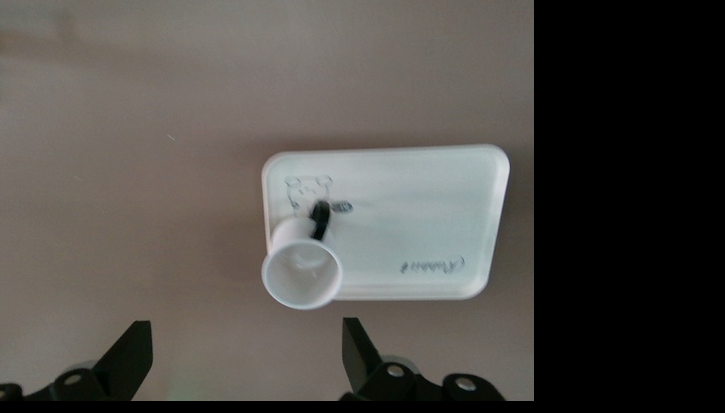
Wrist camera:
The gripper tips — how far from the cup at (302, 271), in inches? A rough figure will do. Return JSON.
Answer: {"value_in": 12}
